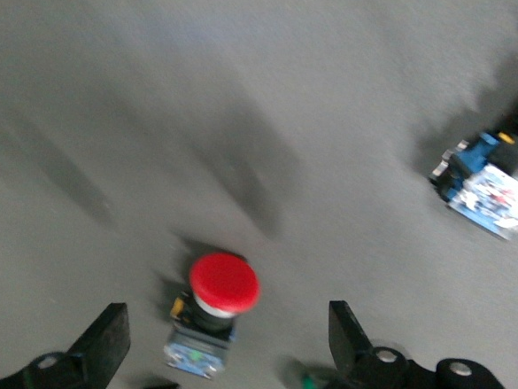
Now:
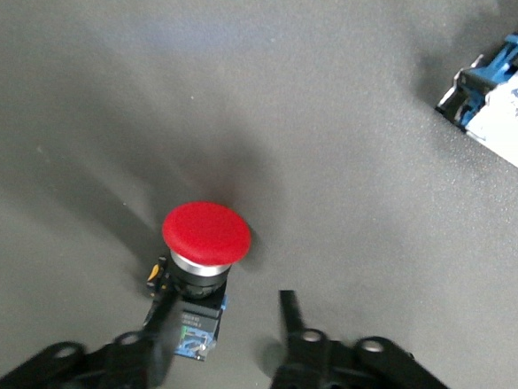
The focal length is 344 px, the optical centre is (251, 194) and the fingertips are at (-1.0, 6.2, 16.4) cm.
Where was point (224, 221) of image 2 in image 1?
[240, 277]
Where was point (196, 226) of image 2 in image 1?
[216, 278]
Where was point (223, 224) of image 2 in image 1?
[239, 279]
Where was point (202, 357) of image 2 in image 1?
[210, 376]
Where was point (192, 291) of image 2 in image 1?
[207, 325]
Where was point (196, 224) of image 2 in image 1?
[216, 276]
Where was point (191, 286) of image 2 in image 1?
[207, 322]
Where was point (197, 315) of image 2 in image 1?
[210, 344]
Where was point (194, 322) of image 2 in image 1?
[206, 350]
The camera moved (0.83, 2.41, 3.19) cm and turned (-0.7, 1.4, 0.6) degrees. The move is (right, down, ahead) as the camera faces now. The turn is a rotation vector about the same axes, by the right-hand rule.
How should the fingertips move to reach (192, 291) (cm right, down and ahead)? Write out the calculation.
Match in image 1: (207, 325)
Lens distortion: small
With the camera's turn undone = (207, 325) rotated by (0.7, -1.4, -0.6) degrees = (200, 321)
Shift in y = 321 − 291 = 30 px
Pixels from centre = 321 − 194 = 127 px
Depth = (focal length × move down − pixels from centre × move ahead) / shift = (344 × 2.41 − 127 × 3.19) / 30 = (829.04 − 405.13) / 30 = 423.91 / 30 = 14.1 cm
Right of the camera = (x − centre x) × depth / focal length = (192 − 251) × 14.1 / 344 = -2.4 cm
Down from the camera = (y − centre y) × depth / focal length = (291 − 194) × 14.1 / 344 = 4.0 cm
Offset = (right, down, depth) − fingertips = (-2.4, 4.0, 14.1) − (-1.0, 6.2, 16.4) = (-1.4, -2.2, -2.3) cm
Between the fingers? no
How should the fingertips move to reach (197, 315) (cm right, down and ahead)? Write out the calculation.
Match in image 1: (210, 344)
Lens distortion: small
With the camera's turn undone = (210, 344) rotated by (0.7, -1.4, -0.6) degrees = (203, 340)
Shift in y = 340 − 315 = 25 px
Pixels from centre = 340 − 194 = 146 px
Depth = (focal length × move down − pixels from centre × move ahead) / shift = (344 × 2.41 − 146 × 3.19) / 25 = (829.04 − 465.74) / 25 = 363.3 / 25 = 14.5 cm
Right of the camera = (x − centre x) × depth / focal length = (197 − 251) × 14.5 / 344 = -2.3 cm
Down from the camera = (y − centre y) × depth / focal length = (315 − 194) × 14.5 / 344 = 5.1 cm
Offset = (right, down, depth) − fingertips = (-2.3, 5.1, 14.5) − (-1.0, 6.2, 16.4) = (-1.3, -1.1, -1.9) cm
Between the fingers? maybe
